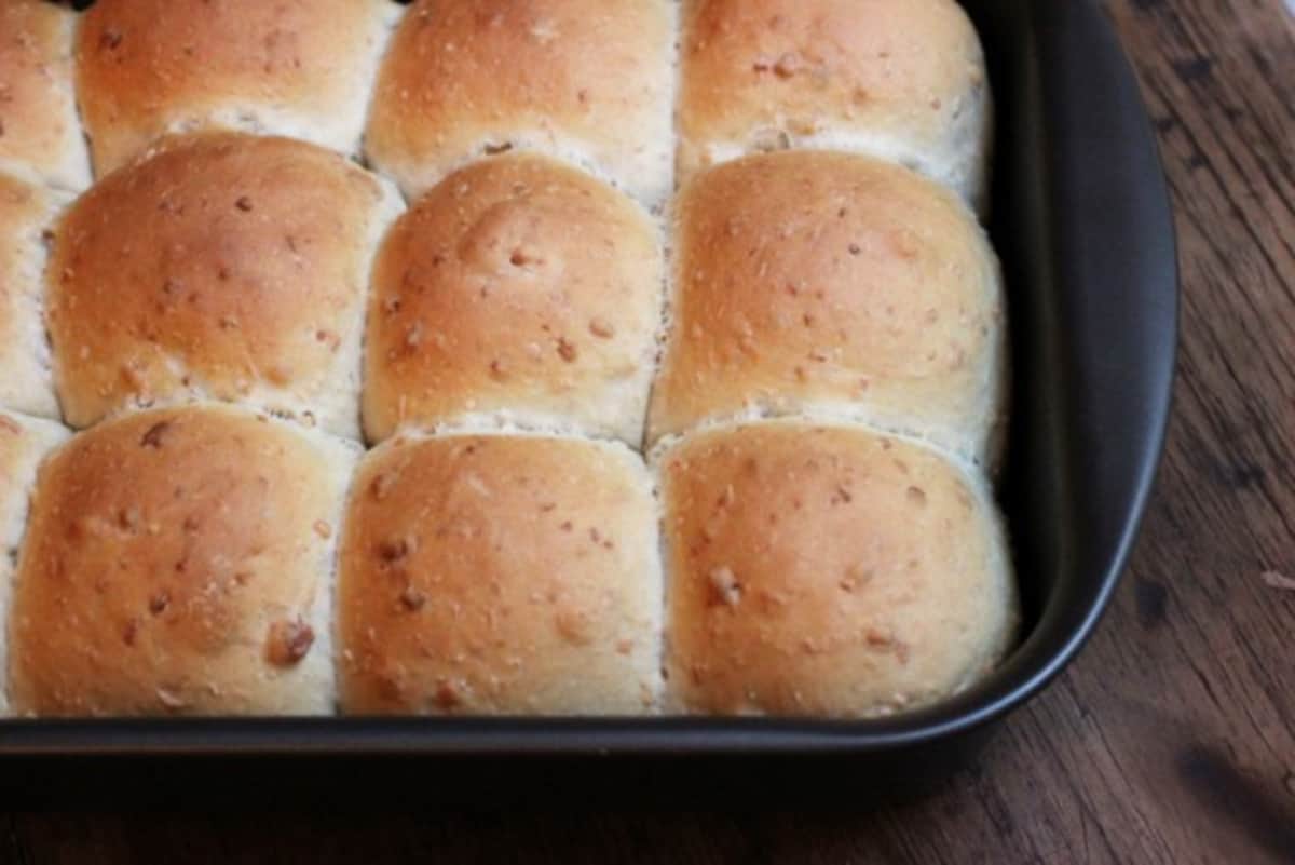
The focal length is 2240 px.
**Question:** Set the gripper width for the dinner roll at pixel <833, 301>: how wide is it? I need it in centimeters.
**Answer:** 6.4 centimeters.

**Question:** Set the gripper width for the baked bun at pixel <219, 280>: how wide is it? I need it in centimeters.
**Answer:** 7.0 centimeters.

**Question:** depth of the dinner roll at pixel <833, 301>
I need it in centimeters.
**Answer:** 41.3 centimeters.

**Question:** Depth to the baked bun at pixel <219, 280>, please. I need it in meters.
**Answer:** 0.427 meters.

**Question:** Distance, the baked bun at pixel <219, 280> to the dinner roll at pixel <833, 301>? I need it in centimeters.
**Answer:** 11.7 centimeters.

